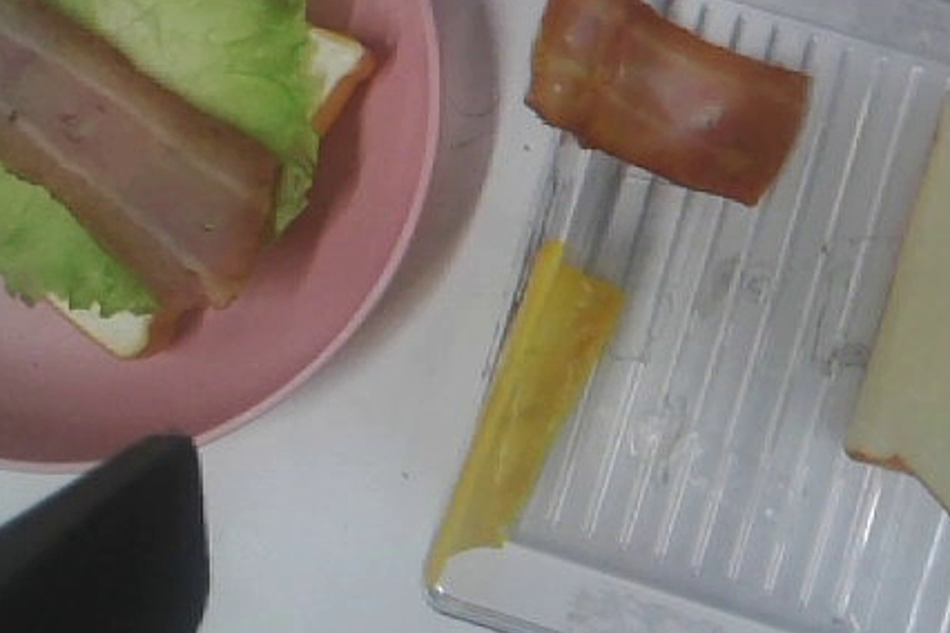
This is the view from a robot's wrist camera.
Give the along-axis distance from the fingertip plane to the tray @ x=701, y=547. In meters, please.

Approx. 0.169 m.

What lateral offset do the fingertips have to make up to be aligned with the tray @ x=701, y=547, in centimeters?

From here, 2.3 cm right.

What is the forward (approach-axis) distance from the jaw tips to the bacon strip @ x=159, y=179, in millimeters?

185 mm forward.

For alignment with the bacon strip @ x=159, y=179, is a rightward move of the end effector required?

nope

